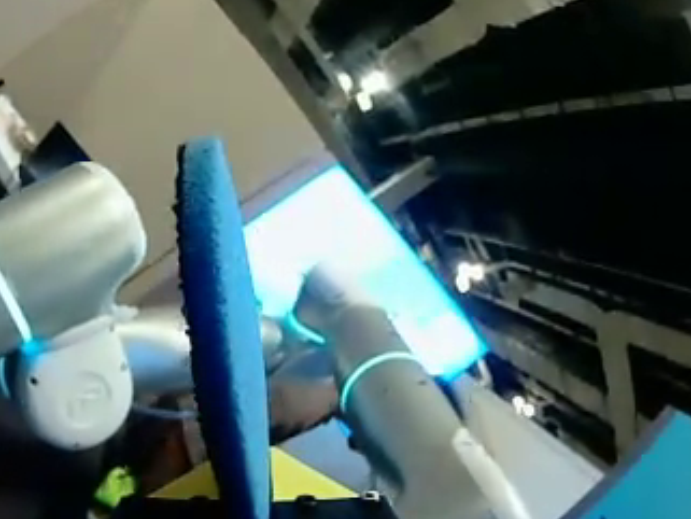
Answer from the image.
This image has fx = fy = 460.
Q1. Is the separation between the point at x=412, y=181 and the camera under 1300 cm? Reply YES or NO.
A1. YES

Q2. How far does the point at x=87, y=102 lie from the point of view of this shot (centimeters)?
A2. That's 198.7 cm.

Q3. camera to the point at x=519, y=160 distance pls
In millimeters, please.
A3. Estimated at 5100 mm.

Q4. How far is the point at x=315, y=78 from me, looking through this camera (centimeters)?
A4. 671.9 cm or so.

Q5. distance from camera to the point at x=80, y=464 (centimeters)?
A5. Maybe 69.0 cm.

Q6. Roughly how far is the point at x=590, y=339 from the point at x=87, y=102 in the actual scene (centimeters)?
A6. They're about 639.4 cm apart.

